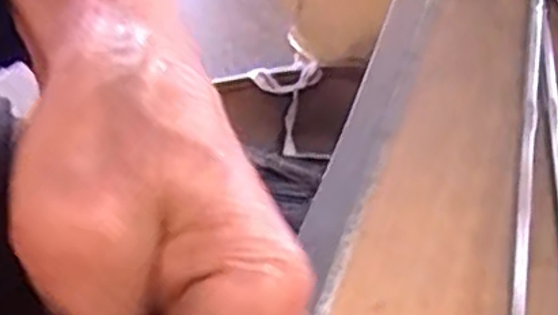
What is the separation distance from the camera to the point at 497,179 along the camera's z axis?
27.7cm

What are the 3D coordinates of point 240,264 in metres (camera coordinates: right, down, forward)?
(-0.008, 0.022, 0.178)

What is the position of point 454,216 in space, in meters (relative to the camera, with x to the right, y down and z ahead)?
(0.057, 0.019, 0.272)

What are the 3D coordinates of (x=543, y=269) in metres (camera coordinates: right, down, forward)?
(0.080, 0.034, 0.251)

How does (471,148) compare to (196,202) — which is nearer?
(196,202)

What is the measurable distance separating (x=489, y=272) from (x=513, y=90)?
0.253ft

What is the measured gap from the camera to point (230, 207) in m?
0.18

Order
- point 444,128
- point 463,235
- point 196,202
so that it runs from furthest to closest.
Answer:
point 444,128, point 463,235, point 196,202

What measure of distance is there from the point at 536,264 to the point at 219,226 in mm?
116

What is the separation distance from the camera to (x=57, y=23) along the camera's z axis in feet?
0.74

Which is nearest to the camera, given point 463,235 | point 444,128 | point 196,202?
point 196,202

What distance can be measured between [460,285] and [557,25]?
12.5cm

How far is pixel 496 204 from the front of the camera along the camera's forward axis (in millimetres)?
271

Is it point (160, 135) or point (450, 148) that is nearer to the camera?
point (160, 135)

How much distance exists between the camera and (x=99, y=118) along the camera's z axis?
7.63 inches

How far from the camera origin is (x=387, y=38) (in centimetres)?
33.2

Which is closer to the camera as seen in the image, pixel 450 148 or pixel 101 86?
pixel 101 86

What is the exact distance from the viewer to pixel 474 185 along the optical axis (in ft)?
0.91

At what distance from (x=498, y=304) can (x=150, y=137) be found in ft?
0.39

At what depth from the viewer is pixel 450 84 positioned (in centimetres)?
30.7

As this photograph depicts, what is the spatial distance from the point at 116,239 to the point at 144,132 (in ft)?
0.08

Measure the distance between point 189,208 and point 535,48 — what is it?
178 millimetres

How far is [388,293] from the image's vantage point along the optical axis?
256mm
